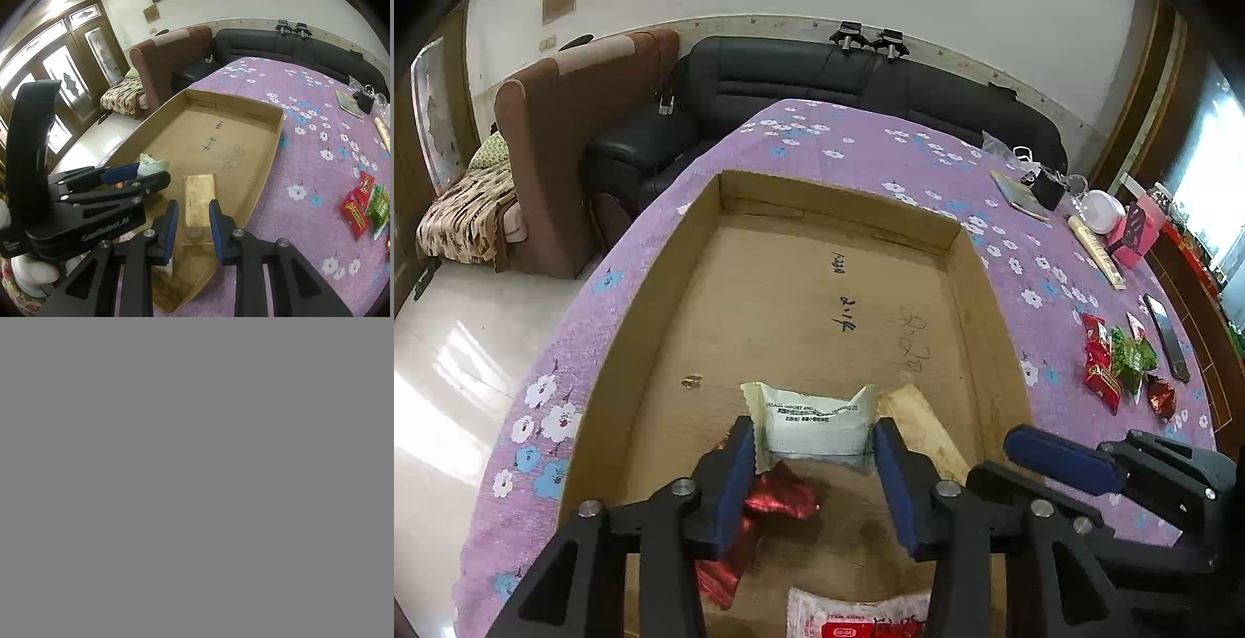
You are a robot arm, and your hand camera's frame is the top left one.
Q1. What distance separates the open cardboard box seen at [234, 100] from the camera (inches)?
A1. 9

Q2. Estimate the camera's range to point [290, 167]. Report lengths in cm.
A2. 17

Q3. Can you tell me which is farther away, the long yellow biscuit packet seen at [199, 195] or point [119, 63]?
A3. point [119, 63]

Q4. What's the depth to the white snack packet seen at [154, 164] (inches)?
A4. 6

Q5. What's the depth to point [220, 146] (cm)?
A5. 22

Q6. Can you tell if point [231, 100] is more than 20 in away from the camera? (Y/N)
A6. N

